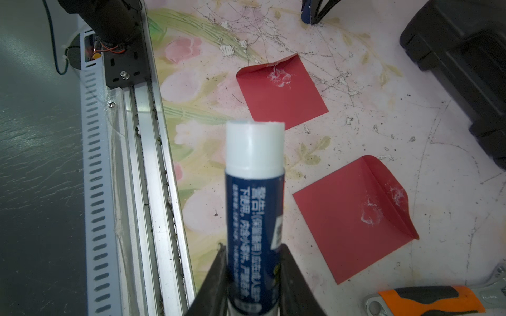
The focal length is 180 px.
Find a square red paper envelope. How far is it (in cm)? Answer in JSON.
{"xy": [354, 204], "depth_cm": 23.1}
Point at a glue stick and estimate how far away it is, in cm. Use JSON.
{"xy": [255, 139], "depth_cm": 5.9}
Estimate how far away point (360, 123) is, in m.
0.259
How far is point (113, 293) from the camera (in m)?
0.218
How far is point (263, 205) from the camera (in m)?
0.062
